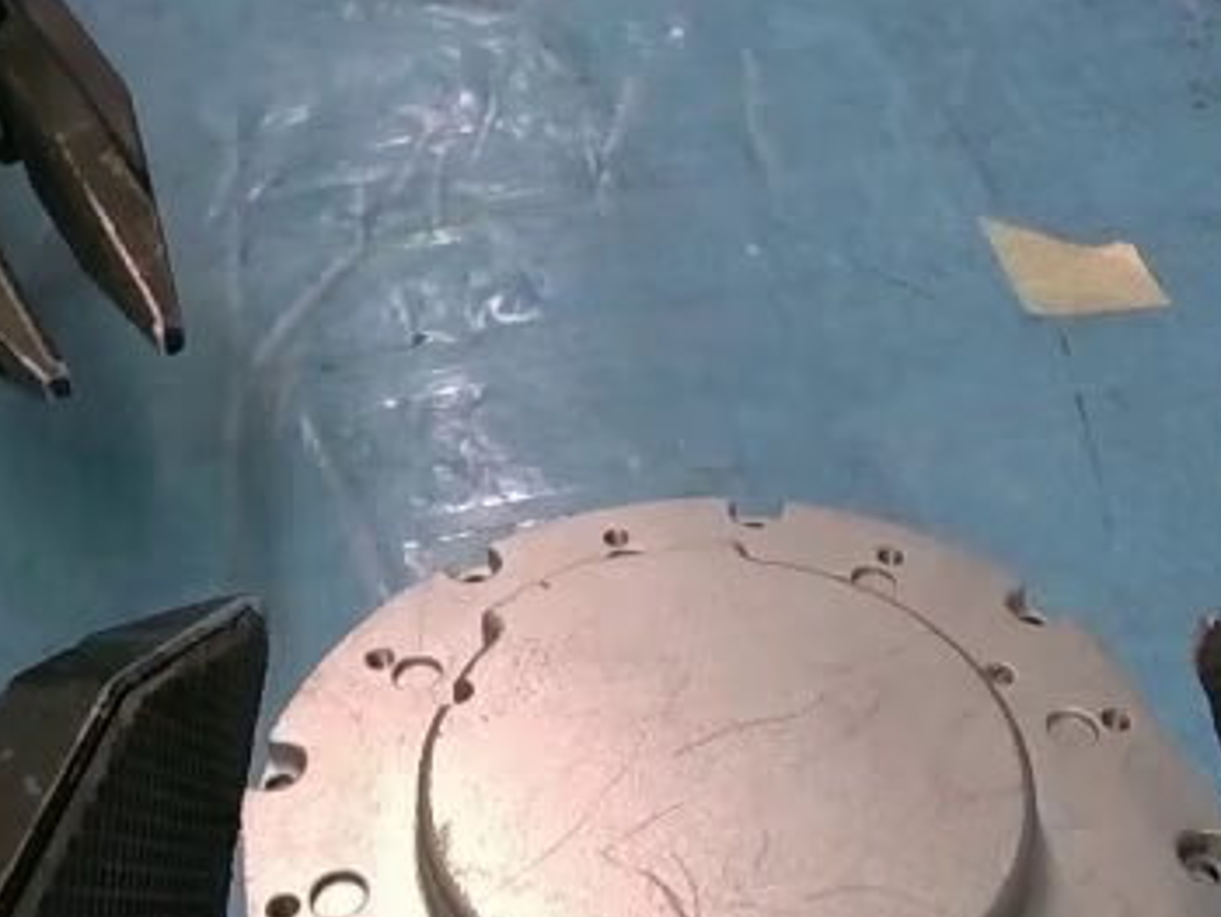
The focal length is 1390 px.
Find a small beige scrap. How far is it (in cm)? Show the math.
Pixel: (1062, 277)
Edges: (1003, 265), (1161, 292)
Apparent size = √((1161 - 1003)² + (292 - 265)²) = 160 px
Real size ≈ 2.6 cm
Distance from the camera = focal length × real size / apparent size = 1390 × 2.6 / 160 = 22.6 cm
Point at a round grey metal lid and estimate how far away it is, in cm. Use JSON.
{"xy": [751, 904], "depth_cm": 10.5}
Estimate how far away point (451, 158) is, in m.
0.270
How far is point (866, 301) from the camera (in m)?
0.234
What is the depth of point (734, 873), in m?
0.107
